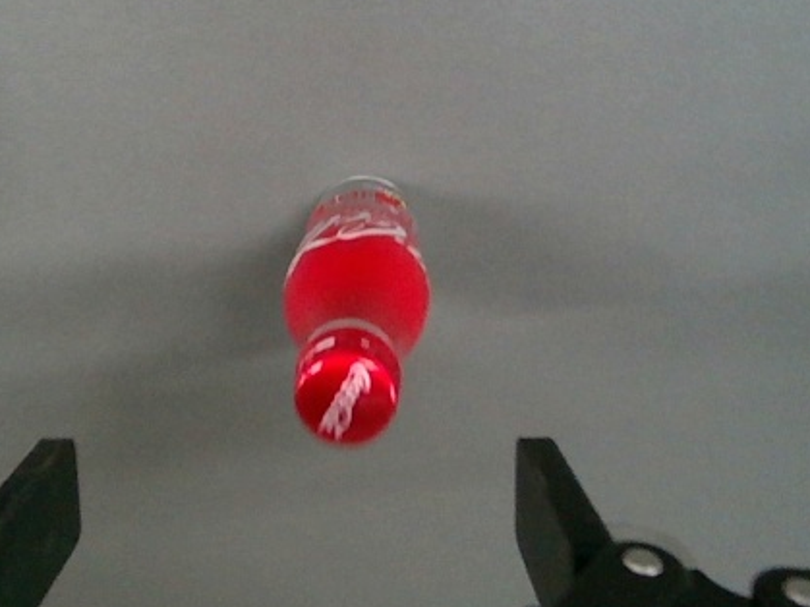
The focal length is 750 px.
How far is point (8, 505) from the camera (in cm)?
11.4
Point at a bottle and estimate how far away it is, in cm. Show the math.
Location: (358, 283)
Edge pixels: (285, 310), (428, 310)
Size in pixels = 428 − 285 = 143 px
True size ≈ 4.7 cm
Depth = focal length × true size / size in pixels = 750 × 4.7 / 143 = 24.7 cm
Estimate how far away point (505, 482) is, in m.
0.374
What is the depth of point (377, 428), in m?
0.186
